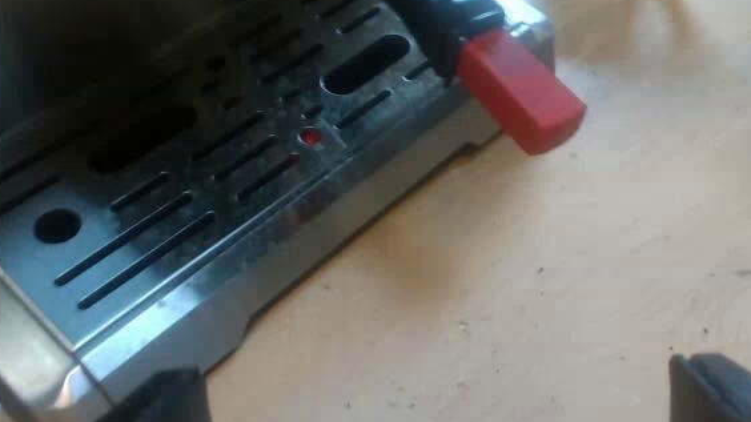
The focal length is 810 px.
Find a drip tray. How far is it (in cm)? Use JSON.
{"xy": [200, 180], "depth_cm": 35.9}
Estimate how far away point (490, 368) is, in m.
0.38
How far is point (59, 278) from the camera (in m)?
0.33
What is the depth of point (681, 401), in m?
0.11
